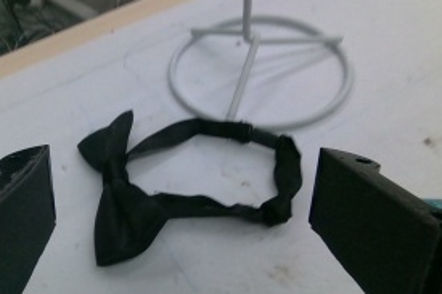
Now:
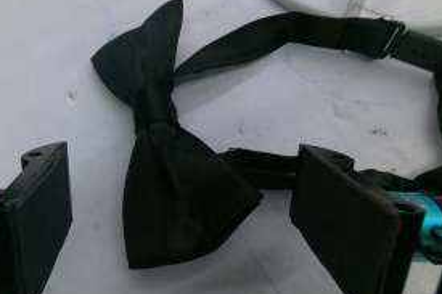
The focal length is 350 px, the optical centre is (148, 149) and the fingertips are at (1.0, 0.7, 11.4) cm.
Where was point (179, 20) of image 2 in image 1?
[131, 122]
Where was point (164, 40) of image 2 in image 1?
[121, 134]
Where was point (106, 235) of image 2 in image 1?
[84, 249]
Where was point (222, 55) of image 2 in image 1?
[157, 143]
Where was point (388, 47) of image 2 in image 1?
[249, 137]
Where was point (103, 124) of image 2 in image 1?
[83, 185]
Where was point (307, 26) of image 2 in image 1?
[205, 125]
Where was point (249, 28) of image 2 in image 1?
[172, 127]
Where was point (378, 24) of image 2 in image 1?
[240, 125]
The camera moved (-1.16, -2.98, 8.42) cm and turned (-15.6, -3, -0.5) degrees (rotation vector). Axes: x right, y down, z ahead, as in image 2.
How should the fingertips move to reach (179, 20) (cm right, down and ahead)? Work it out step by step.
Same point in image 1: (131, 122)
Lens distortion: small
Corrected for the turn = (131, 122) rotated by (15.6, 3, 0.5) degrees = (150, 22)
Parallax in x = 150 - 179 = -29 px
Pixels from centre = 150 - 148 = 2 px
Depth = (focal length * move right - pixels from centre * move ahead) / parallax = (350 * (-1.16) - 2 * 8.42) / (-29) = (-406 - 16.84) / (-29) = -422.84 / (-29) = 14.6 cm
Right of the camera = (x - centre x) * depth / focal length = (179 - 148) * 14.6 / 350 = 1.3 cm
Down from the camera = (y - centre y) * depth / focal length = (20 - 149) * 14.6 / 350 = -5.4 cm
Offset = (right, down, depth) - fingertips = (1.3, -5.4, 14.6) - (1.0, 0.7, 11.4) = (0.3, -6.1, 3.2) cm
Between the fingers? no
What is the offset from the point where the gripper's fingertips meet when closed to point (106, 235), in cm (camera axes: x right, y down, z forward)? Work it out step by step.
Same point in image 1: (84, 249)
Lens distortion: small
Corrected for the turn = (84, 249) rotated by (15.6, 3, 0.5) degrees = (105, 150)
Parallax in y = 150 - 235 = -85 px
Pixels from centre = 150 - 149 = 1 px
Depth = (focal length * move down - pixels from centre * move ahead) / parallax = (350 * (-2.98) - 1 * 8.42) / (-85) = (-1043 - 8.42) / (-85) = -1051.42 / (-85) = 12.4 cm
Right of the camera = (x - centre x) * depth / focal length = (106 - 148) * 12.4 / 350 = -1.5 cm
Down from the camera = (y - centre y) * depth / focal length = (235 - 149) * 12.4 / 350 = 3.0 cm
Offset = (right, down, depth) - fingertips = (-1.5, 3.0, 12.4) - (1.0, 0.7, 11.4) = (-2.5, 2.3, 1.0) cm
Between the fingers? no
